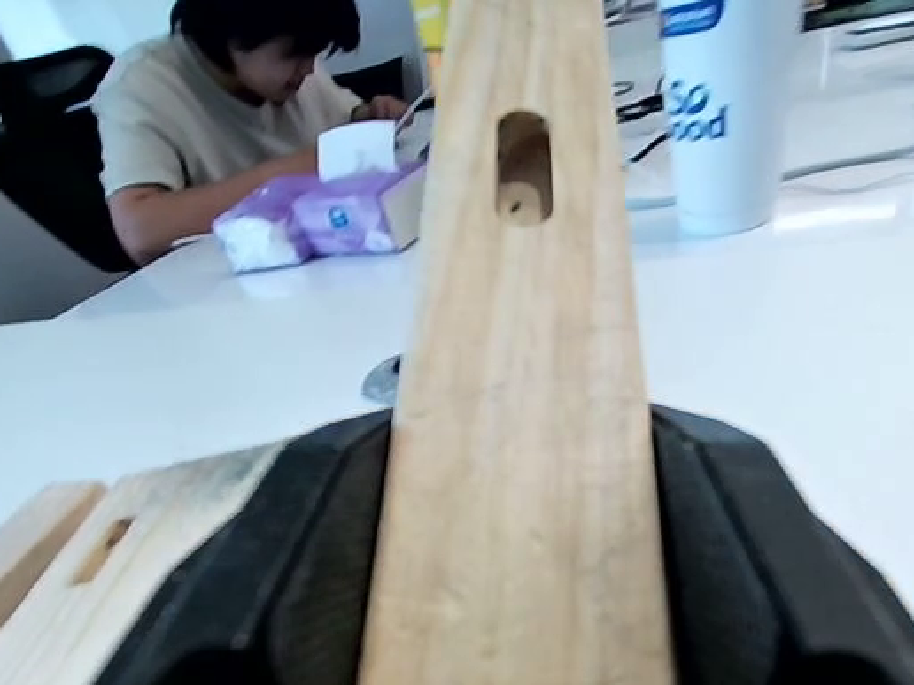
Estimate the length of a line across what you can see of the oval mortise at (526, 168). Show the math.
Physical span ≈ 1.0 cm
Opposite edges: (498, 168), (549, 168)
Span in the image = 549 - 498 = 51 px
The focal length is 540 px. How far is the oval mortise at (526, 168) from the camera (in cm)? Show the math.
Depth = focal length × physical span / span in the image = 540 × 1.0 / 51 = 10.6 cm
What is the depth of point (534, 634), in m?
0.07
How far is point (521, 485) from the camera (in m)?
0.08
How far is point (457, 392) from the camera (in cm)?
8.8
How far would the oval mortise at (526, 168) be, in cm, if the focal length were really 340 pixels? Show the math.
Depth = focal length × physical span / span in the image = 340 × 1.0 / 51 = 6.7 cm
